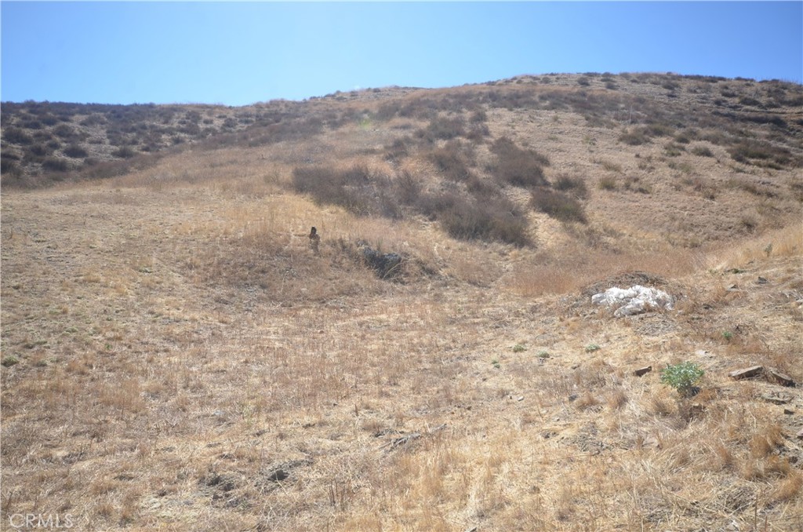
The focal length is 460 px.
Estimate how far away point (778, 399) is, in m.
5.414
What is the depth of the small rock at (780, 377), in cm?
584.0
